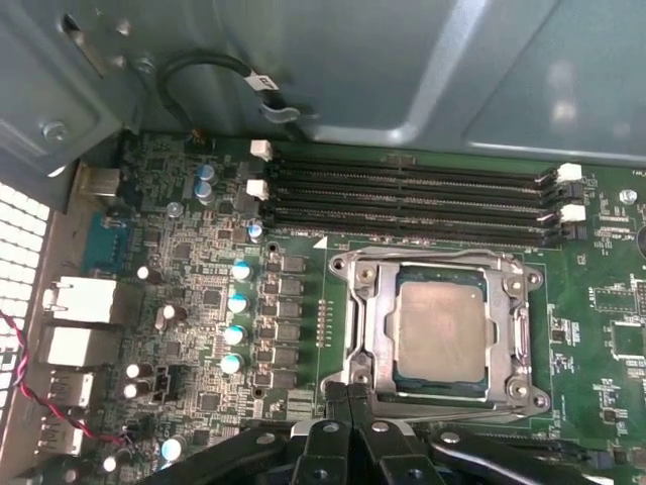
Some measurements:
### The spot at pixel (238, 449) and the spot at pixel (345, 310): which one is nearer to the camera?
The spot at pixel (238, 449).

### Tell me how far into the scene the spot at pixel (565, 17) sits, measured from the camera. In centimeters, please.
12.2 centimetres.

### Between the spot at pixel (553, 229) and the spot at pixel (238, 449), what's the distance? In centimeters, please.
16.8 centimetres.

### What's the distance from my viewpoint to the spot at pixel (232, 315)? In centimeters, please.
18.5 centimetres.

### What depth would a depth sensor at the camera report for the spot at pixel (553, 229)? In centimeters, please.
18.7 centimetres.

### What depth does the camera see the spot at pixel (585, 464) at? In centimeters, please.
16.0 centimetres.

